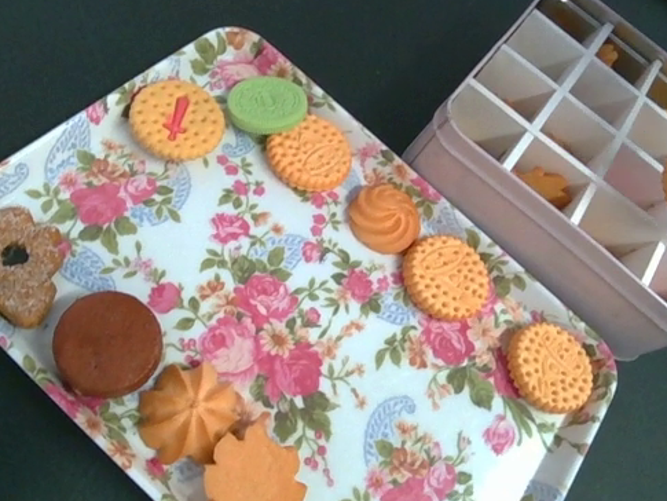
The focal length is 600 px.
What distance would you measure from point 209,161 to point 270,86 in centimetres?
5.7

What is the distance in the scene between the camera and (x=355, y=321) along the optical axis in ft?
0.994

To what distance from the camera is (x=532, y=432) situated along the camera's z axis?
12.29 inches

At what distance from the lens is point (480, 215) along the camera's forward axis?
0.335 m

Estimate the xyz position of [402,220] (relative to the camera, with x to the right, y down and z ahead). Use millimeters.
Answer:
(36, -16, 323)

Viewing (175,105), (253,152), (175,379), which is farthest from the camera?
(253,152)

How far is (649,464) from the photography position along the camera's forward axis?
1.085ft

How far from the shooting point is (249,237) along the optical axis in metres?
0.302

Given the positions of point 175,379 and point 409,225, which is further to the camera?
point 409,225

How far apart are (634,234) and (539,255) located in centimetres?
5.6

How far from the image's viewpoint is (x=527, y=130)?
0.333 metres

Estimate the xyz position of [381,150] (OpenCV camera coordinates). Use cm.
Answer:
(2.7, -5.6, 34.1)

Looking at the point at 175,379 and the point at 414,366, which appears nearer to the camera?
the point at 175,379

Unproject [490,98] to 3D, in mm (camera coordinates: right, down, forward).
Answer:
(86, -84, 334)

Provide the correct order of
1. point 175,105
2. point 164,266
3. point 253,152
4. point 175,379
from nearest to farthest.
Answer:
point 175,379
point 164,266
point 175,105
point 253,152

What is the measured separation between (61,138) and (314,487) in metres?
0.200

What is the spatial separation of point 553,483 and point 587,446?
0.027 m

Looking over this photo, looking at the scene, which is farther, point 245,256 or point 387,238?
point 387,238

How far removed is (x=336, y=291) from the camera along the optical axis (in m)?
0.306

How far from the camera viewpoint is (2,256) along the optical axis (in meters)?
0.249

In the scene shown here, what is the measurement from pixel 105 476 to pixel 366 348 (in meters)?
0.132

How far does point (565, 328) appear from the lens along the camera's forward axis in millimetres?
336

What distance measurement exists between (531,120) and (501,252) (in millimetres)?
91
